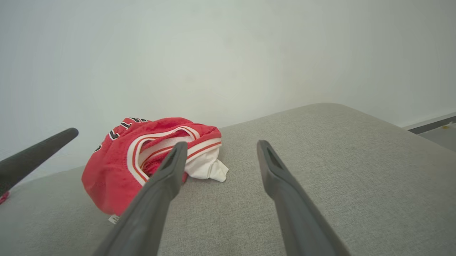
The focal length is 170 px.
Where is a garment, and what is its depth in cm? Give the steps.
Pixel: (127, 157)
Edge pixels: (81, 180), (220, 134)
Size in the image = sqrt((220 - 81)^2 + (180 - 134)^2) = 146 px
Physical size: about 21.2 cm
Depth = focal length * physical size / size in the image = 170 * 21.2 / 146 = 24.7 cm
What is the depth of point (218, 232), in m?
0.202
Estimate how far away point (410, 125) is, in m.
0.691
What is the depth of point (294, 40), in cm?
53.6
